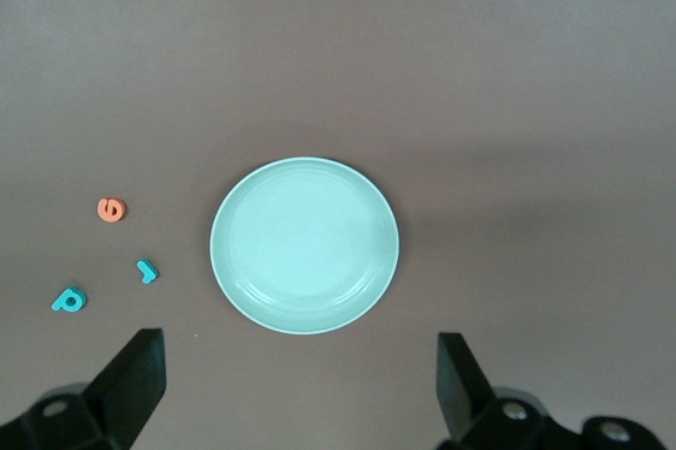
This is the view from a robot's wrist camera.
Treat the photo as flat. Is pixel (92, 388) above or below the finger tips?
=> below
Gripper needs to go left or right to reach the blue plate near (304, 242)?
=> left
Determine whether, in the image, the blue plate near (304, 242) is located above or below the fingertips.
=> above
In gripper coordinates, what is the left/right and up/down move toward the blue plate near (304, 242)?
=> left 2.0cm, down 5.6cm
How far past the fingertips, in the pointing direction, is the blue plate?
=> 34.2cm
